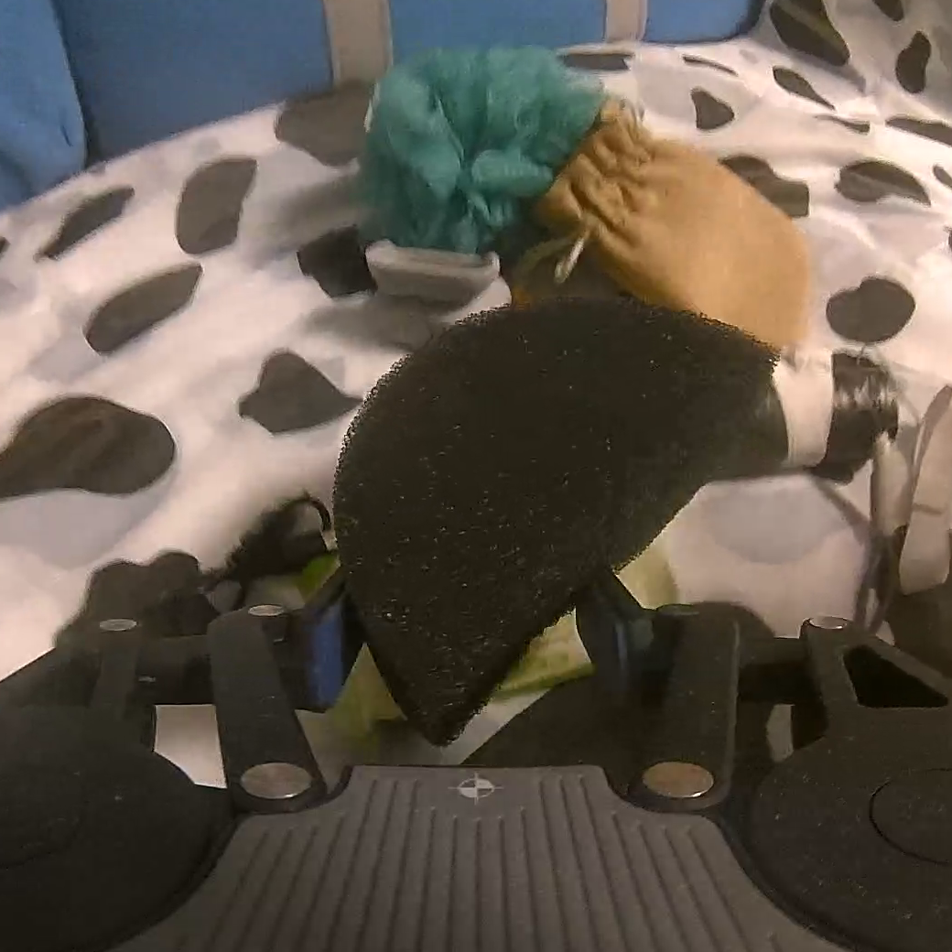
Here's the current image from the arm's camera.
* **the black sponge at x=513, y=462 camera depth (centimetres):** 12.1
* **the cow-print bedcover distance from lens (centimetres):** 22.5
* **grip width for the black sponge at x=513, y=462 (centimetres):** 5.7
